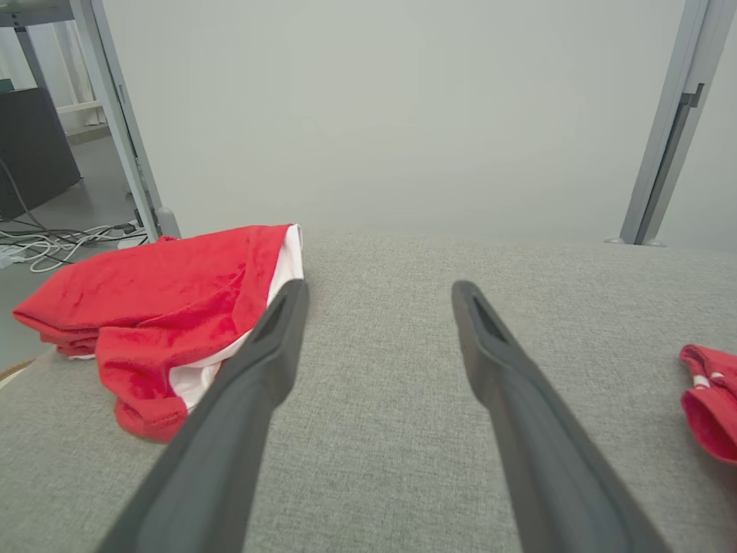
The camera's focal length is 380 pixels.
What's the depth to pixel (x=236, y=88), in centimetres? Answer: 69.1
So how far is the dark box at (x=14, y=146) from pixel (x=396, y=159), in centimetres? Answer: 162.0
